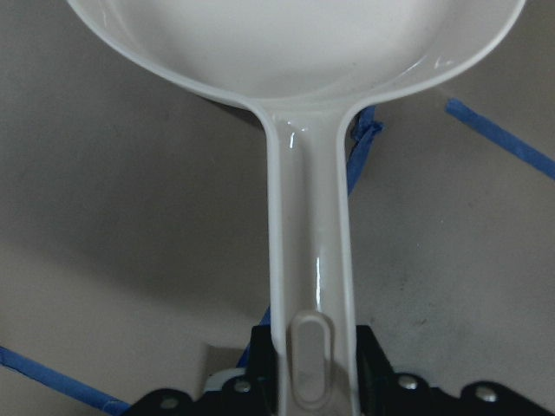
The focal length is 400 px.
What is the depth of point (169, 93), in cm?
21.5
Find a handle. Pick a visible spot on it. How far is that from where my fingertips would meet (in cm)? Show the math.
Where the fingertips would meet: at (311, 353), depth ≈ 16.0 cm
Handle: at (310, 273), depth ≈ 14.8 cm
Ahead = object depth − fingertip depth = 14.8 − 16.0 = -1.2 cm
Right of the fingertips ≈ -0.1 cm
Down from the fingertips ≈ -3.4 cm
Straight-line distance = √(ahead² + right² + down²) = √((-1.2)² + (-0.1)² + (-3.4)²) = 3.6 cm
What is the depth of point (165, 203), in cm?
21.9
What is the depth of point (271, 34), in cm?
20.3
